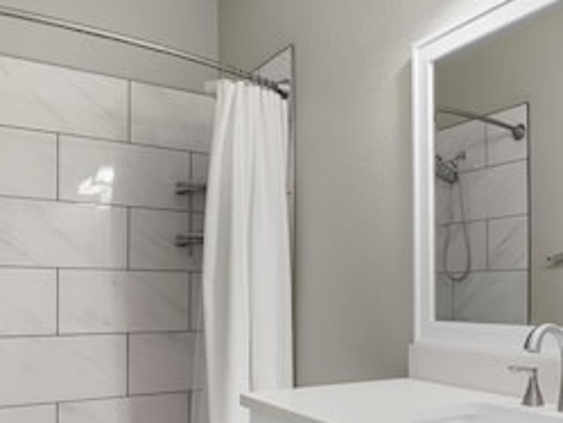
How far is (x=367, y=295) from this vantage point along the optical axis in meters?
2.03

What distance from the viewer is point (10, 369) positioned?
2.71 meters

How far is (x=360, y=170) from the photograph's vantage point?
2109 mm

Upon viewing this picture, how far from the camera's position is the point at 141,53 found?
124 inches

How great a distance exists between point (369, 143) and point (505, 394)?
0.92 meters

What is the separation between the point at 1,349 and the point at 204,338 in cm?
88

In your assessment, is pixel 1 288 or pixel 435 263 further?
pixel 1 288

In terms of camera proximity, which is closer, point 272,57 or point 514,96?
point 514,96

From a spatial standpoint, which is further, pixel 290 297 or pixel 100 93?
pixel 100 93

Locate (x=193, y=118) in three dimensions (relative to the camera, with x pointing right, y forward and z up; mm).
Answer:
(-396, 3226, 424)

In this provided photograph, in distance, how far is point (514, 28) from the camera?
5.14 feet

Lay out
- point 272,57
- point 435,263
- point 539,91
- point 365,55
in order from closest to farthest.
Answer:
point 539,91, point 435,263, point 365,55, point 272,57

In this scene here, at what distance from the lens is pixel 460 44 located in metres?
1.71

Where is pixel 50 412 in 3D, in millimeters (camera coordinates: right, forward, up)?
(-950, 2747, -855)

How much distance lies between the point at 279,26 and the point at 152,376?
1.62 metres

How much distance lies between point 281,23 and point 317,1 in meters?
0.30

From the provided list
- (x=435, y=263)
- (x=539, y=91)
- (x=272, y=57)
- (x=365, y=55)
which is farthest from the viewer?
(x=272, y=57)

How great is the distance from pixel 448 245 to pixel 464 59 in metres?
0.49

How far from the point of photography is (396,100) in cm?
195

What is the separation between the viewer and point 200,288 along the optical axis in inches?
122

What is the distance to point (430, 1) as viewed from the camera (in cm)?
184

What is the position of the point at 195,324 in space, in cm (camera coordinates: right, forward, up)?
(-39, 303, -54)

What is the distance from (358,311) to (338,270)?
0.61 ft
